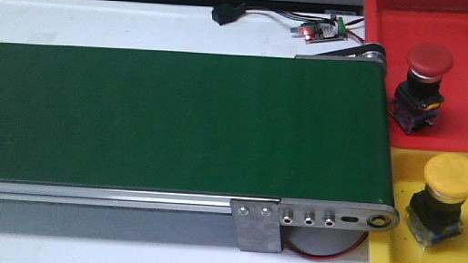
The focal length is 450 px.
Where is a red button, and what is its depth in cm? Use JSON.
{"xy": [430, 60], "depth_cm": 36.8}
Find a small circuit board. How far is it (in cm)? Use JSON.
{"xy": [314, 31], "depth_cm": 51.6}
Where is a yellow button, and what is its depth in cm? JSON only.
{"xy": [452, 175], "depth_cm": 30.0}
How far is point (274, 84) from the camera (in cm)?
36.6
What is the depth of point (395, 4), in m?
0.525
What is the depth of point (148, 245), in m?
0.360
